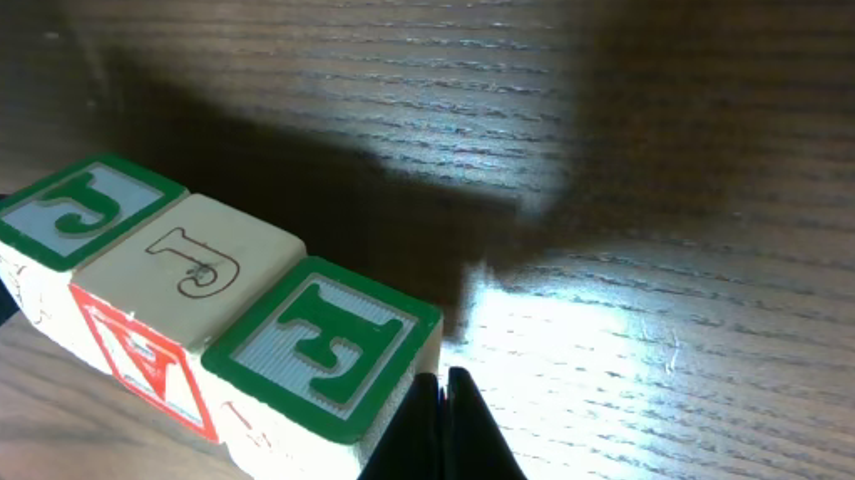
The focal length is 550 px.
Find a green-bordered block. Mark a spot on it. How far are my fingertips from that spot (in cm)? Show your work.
Where the fingertips would meet: at (427, 416), depth ~ 9.5 cm
Green-bordered block: at (317, 353), depth ~ 8.9 cm
Ahead = object depth - fingertip depth = 8.9 - 9.5 = -0.6 cm
Right of the fingertips ~ -1.8 cm
Down from the fingertips ~ -1.2 cm
Total distance = sqrt(ahead**2 + right**2 + down**2) = sqrt((-0.6)**2 + (-1.8)**2 + (-1.2)**2) = 2.2 cm
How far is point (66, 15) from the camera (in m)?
0.126
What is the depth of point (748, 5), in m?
0.082
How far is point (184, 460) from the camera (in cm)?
17.2
